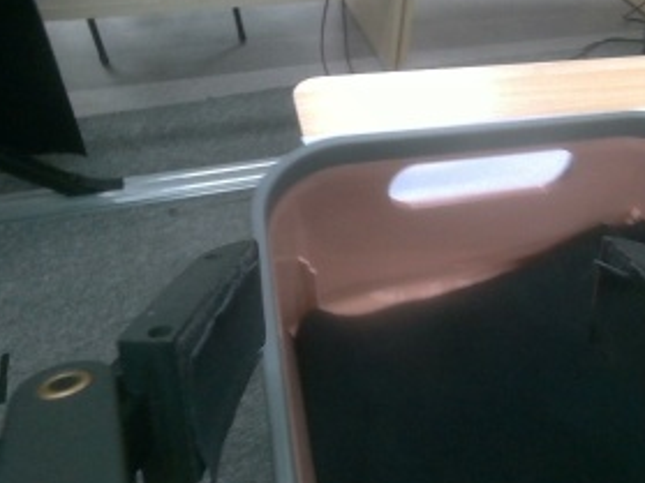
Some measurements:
For point (590, 463) versus point (218, 49), the deeper object is point (218, 49).
Point (569, 269) is at a depth of 217 mm.
Relative to the camera, point (528, 398) sits at a depth of 185 mm.
The distance between the lens and point (421, 310) is 214 mm.
A straight line from point (590, 463) to the cloth at (445, 414) would be 53 mm long.
Of the cloth at (445, 414) and point (576, 91), the more remote from the camera is point (576, 91).
From where the picture was taken, point (82, 1) is about 1212 mm away.
